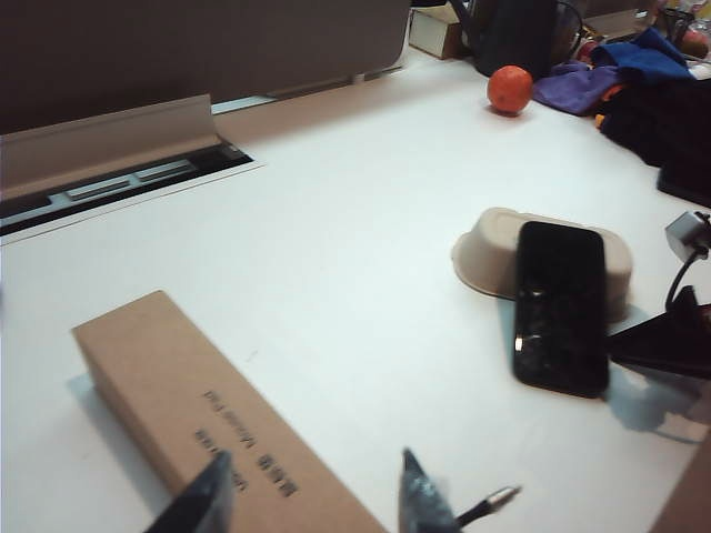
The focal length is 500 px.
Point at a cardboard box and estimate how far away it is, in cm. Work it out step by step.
Location: (183, 402)
Edge pixels: (168, 487), (262, 399)
Size in pixels = √((262 - 168)² + (487 - 399)²) = 129 px
True size ≈ 7.6 cm
Depth = focal length × true size / size in pixels = 500 × 7.6 / 129 = 29.5 cm
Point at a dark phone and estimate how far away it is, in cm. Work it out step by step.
Location: (559, 330)
Edge pixels: (516, 309), (604, 309)
Size in pixels = 604 - 516 = 88 px
True size ≈ 8.0 cm
Depth = focal length × true size / size in pixels = 500 × 8.0 / 88 = 45.5 cm
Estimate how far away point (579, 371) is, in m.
0.433
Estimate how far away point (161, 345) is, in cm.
34.2
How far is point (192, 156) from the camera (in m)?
0.674
